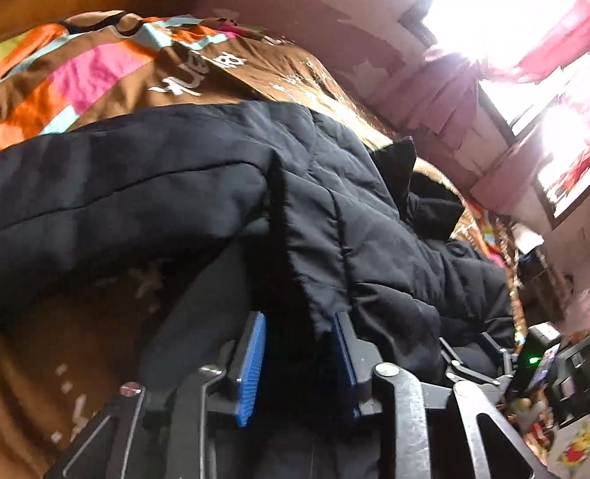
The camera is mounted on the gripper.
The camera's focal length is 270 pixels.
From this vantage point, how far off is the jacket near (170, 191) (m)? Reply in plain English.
The camera is separated from the jacket near (170, 191) by 0.117 meters.
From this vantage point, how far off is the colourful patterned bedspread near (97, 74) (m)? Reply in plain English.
The camera is separated from the colourful patterned bedspread near (97, 74) by 0.246 meters.
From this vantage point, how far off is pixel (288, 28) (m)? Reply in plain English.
The camera is separated from pixel (288, 28) by 0.936 meters.
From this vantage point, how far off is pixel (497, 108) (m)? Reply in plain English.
The camera is separated from pixel (497, 108) by 0.992 meters.
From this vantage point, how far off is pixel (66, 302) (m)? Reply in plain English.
The camera is separated from pixel (66, 302) by 0.096 meters.
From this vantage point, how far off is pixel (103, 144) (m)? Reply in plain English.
The camera is separated from pixel (103, 144) by 0.126 meters.
